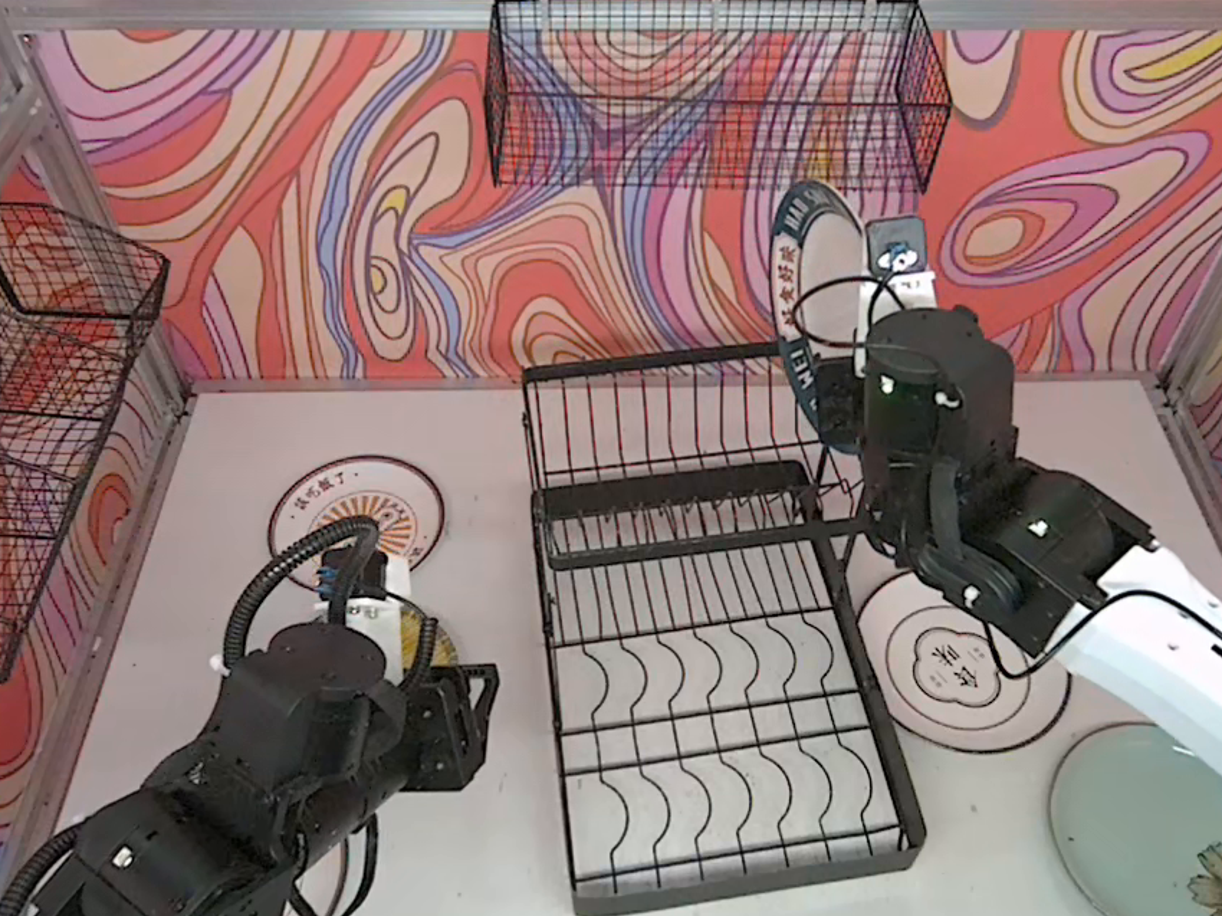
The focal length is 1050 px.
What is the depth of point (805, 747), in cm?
92.4
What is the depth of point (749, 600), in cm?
101.3
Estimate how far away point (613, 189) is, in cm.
108.7
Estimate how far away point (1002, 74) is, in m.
0.994
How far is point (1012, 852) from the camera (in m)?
0.882
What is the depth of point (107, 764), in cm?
93.9
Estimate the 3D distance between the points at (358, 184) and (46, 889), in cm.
78.2
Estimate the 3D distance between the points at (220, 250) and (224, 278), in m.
0.033
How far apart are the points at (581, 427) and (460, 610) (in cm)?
26.8
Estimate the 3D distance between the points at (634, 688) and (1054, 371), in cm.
68.3
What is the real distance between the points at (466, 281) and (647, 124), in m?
0.271
